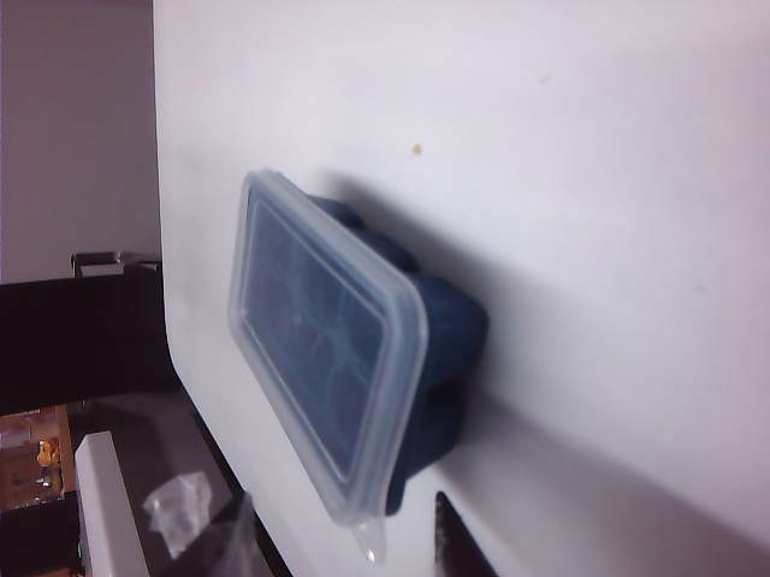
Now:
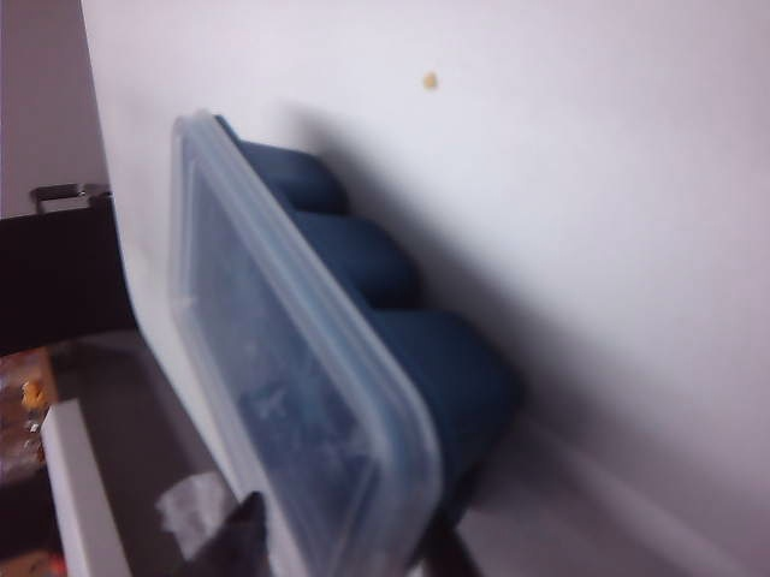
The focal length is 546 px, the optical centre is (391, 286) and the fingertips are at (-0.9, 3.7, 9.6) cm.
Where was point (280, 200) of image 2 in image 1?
[328, 212]
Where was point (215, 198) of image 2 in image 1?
[275, 222]
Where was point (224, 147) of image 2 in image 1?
[286, 185]
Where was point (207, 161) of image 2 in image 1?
[274, 194]
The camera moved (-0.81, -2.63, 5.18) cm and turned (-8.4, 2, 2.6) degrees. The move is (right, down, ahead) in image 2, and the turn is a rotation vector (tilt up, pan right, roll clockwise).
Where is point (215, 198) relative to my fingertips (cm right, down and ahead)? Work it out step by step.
Match in image 1: (275, 222)
Lens distortion: small
Without the rotation = (275, 222) rotated by (8.4, -2, -2.6) degrees = (247, 144)
Shift in y = 144 − 198 = -54 px
Pixels from centre = 144 − 286 = -142 px
Depth = (focal length × move down − pixels from centre × move ahead) / shift = (546 × (-2.63) − (-142) × 5.18) / (-54) = (-1435.98 − (-735.56)) / (-54) = -700.42 / (-54) = 13.0 cm
Right of the camera = (x − centre x) × depth / focal length = (215 − 391) × 13.0 / 546 = -4.2 cm
Down from the camera = (y − centre y) × depth / focal length = (198 − 286) × 13.0 / 546 = -2.1 cm
From the fingertips = (right, down, depth) − fingertips = (-4.2, -2.1, 13.0) − (-0.9, 3.7, 9.6) = (-3.3, -5.8, 3.4) cm
Is that point where the fingertips would close? no
